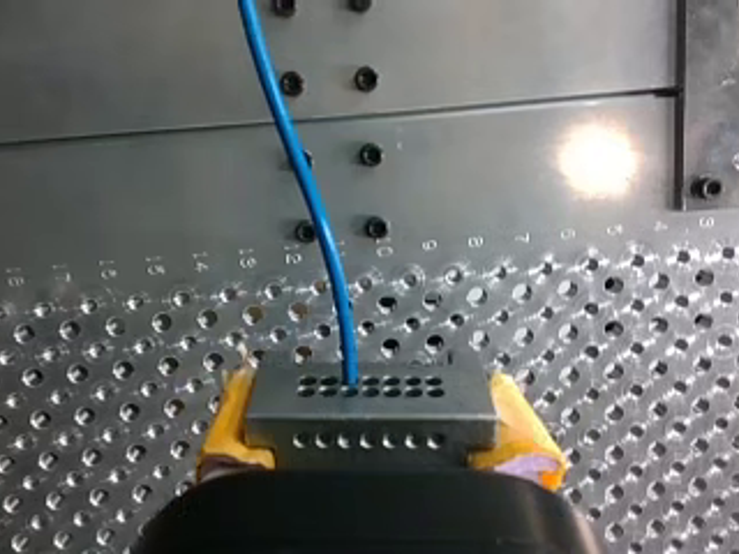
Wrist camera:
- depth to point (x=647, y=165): 11.9 inches
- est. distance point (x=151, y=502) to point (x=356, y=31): 9.0 inches
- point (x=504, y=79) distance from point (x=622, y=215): 3.1 inches
